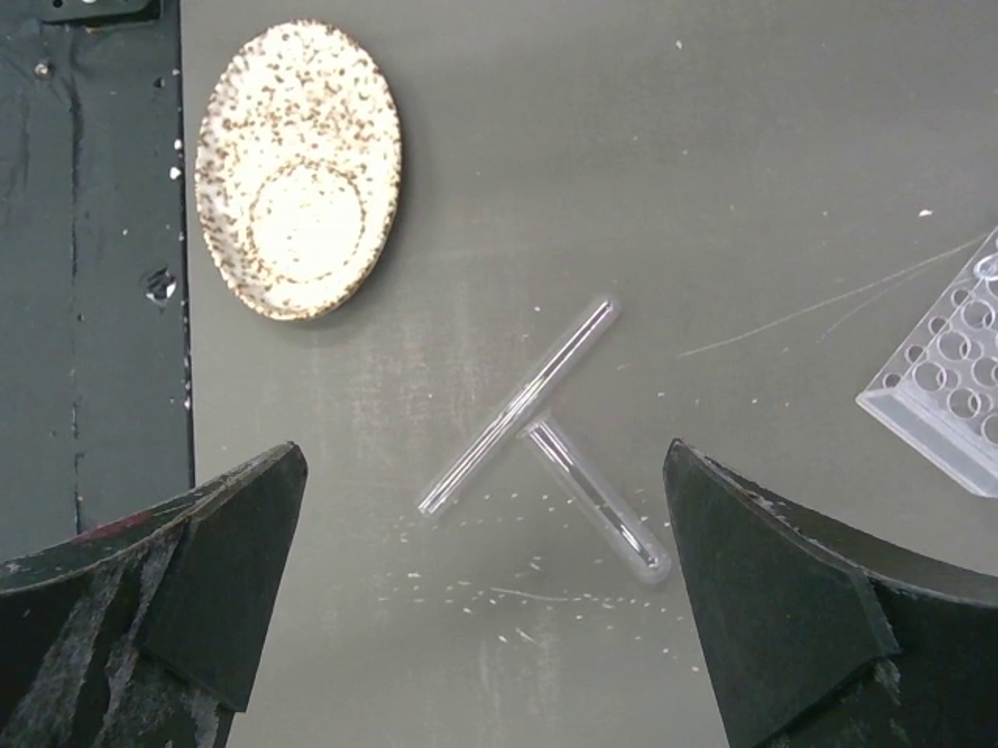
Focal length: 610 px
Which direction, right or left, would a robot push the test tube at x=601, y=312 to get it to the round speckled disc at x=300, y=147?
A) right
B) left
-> B
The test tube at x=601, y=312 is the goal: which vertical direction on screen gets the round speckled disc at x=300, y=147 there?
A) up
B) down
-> B
